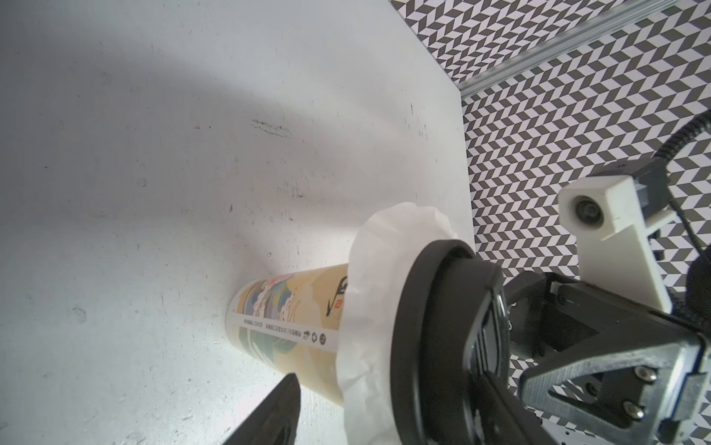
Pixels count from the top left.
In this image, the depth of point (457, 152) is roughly 28.8 inches.
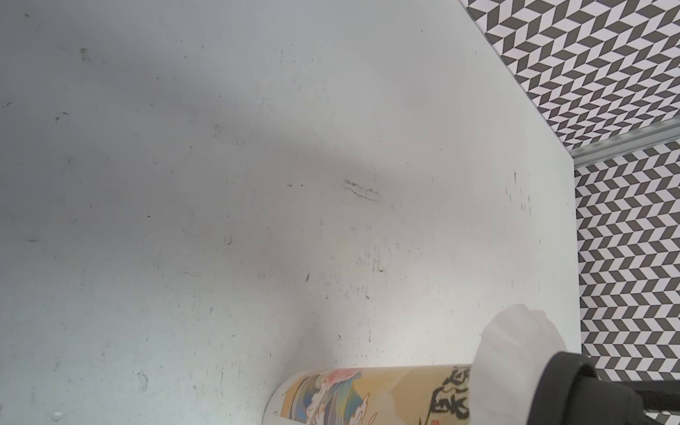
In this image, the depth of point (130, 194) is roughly 7.8 inches.
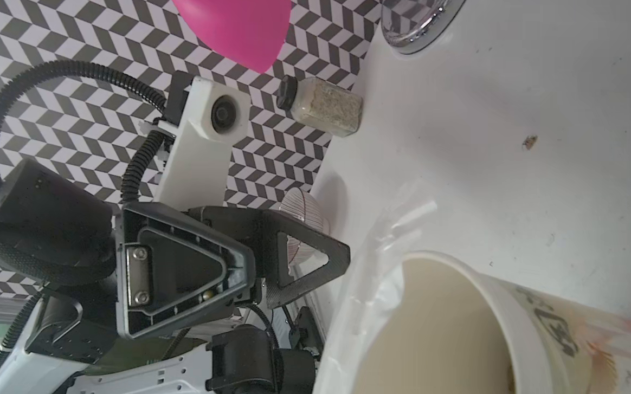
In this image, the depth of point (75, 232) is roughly 8.6 inches.
